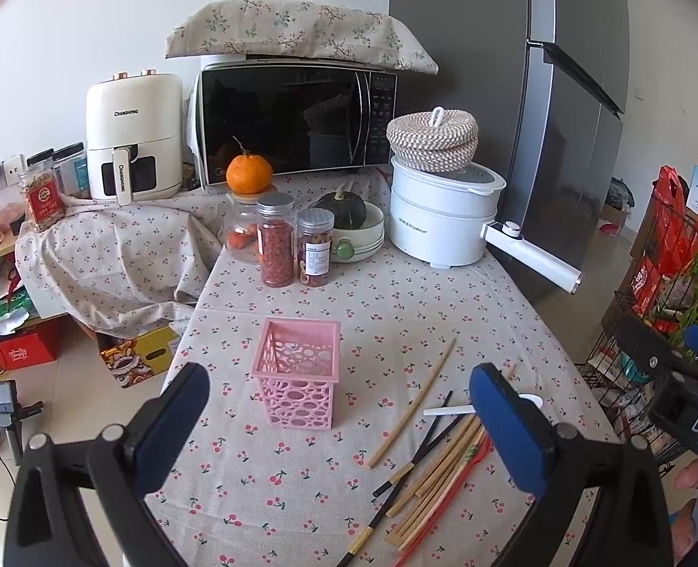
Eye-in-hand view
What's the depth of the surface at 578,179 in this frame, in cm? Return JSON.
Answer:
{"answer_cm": 66.1}
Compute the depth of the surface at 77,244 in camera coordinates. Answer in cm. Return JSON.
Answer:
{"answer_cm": 44.5}
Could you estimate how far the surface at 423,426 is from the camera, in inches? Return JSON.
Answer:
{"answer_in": 12.0}
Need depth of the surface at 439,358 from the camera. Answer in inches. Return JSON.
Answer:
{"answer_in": 15.4}
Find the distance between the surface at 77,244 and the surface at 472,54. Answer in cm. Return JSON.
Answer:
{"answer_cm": 99.2}
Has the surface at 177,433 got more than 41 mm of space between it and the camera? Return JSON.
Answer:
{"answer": true}
